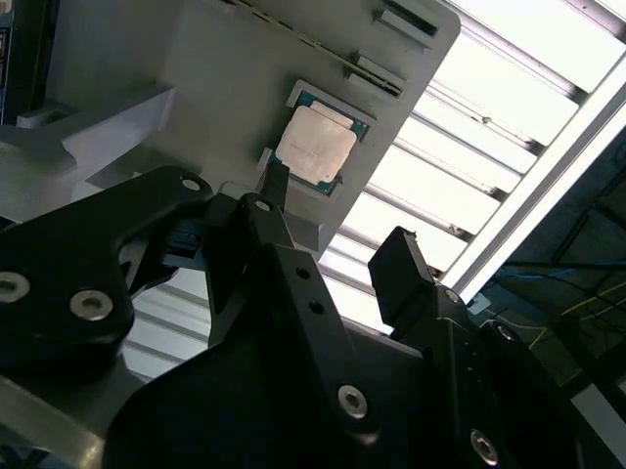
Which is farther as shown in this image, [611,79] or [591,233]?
[591,233]

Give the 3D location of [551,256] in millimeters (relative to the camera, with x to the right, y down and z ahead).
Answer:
(790, 79, 1265)

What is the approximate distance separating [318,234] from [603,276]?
1401 mm

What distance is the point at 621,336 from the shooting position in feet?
4.64

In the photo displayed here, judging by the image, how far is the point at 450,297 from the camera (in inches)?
4.71

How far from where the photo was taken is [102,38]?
23.4 cm

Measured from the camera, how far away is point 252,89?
0.809ft

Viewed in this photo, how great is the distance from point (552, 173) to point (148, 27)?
0.29 m

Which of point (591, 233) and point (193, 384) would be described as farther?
point (591, 233)

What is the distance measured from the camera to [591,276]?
1.28 m

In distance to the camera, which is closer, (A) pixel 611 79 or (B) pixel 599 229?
(A) pixel 611 79

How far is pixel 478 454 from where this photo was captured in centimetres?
6.4

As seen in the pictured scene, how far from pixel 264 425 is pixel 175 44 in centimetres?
23.9

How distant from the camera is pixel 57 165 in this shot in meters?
0.13

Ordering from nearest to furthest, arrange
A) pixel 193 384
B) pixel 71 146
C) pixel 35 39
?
pixel 193 384 → pixel 71 146 → pixel 35 39

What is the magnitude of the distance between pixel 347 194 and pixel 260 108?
8.5cm

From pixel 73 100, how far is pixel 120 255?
0.757ft

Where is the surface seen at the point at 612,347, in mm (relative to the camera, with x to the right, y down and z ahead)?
(1122, 428, 1425)

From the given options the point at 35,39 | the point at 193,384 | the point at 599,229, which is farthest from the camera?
the point at 599,229

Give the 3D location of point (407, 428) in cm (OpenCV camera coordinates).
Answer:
(1.7, 3.6, 7.0)

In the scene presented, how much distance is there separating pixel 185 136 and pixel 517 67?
0.727ft

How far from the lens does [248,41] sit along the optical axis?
233mm

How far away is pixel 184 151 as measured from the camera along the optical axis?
0.27m
